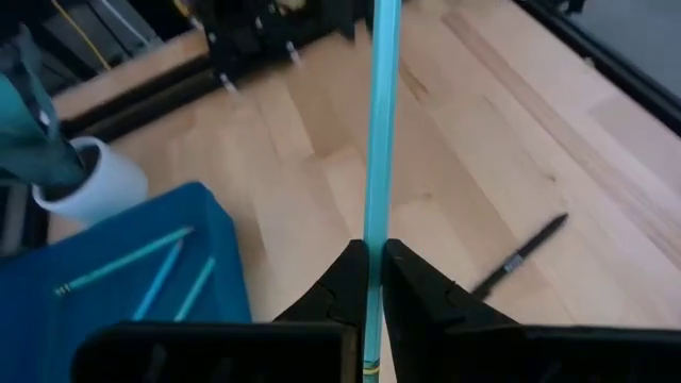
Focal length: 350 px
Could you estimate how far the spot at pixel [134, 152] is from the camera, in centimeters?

The depth is 50.6 centimeters.

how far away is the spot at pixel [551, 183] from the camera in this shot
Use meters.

It's 0.340 meters away.

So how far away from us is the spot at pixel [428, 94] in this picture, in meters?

0.427 meters.

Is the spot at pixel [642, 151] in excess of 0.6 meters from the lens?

No.

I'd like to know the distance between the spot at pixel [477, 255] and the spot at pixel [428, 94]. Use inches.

Roughly 8.3 inches.

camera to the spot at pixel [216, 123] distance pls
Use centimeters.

About 49.2 centimeters.

